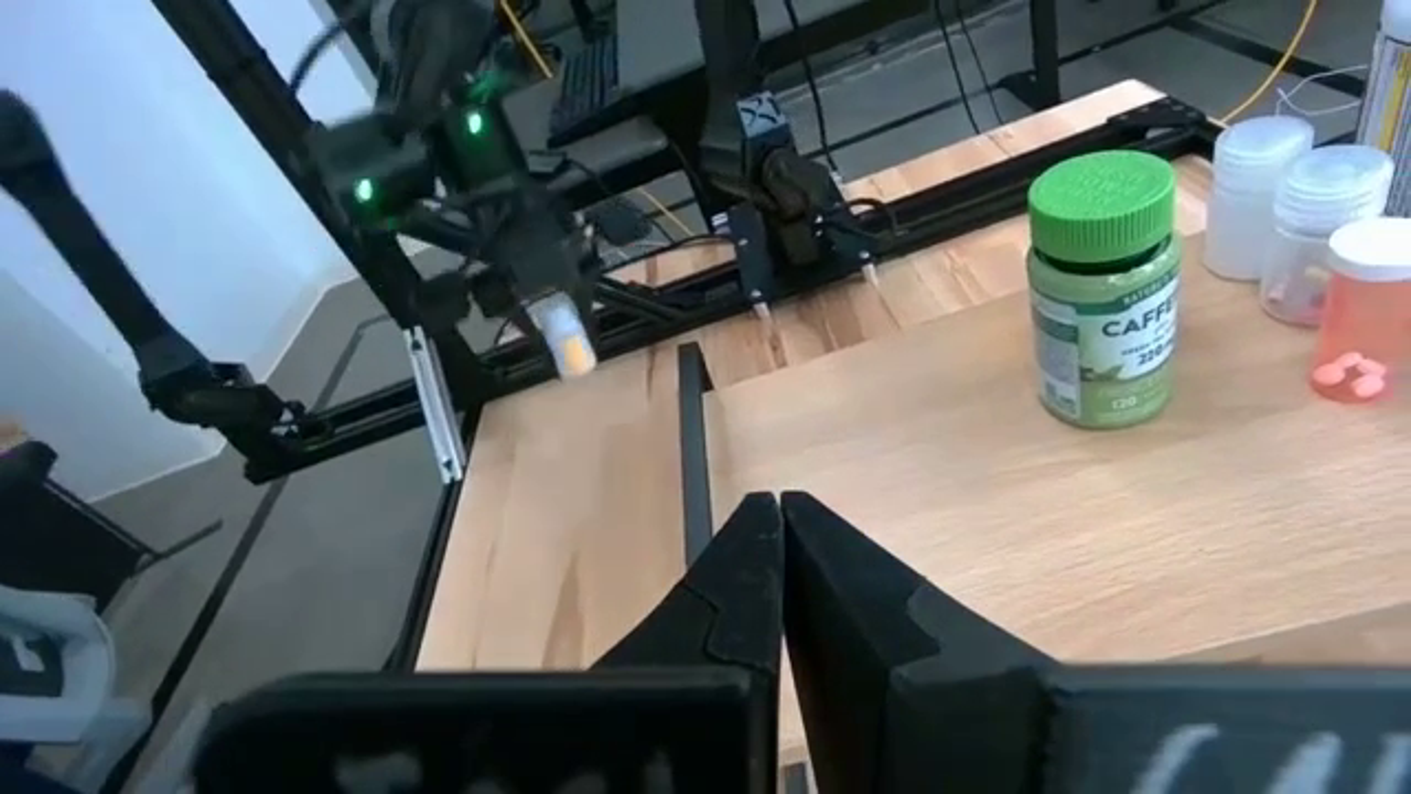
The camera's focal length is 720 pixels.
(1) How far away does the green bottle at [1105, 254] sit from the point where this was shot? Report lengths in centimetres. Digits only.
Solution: 23.1
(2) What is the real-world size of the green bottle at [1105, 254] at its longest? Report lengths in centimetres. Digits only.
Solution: 10.1
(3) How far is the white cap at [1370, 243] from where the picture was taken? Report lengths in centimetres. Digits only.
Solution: 22.1
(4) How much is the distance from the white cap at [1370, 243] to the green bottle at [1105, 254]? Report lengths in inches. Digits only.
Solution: 3.1
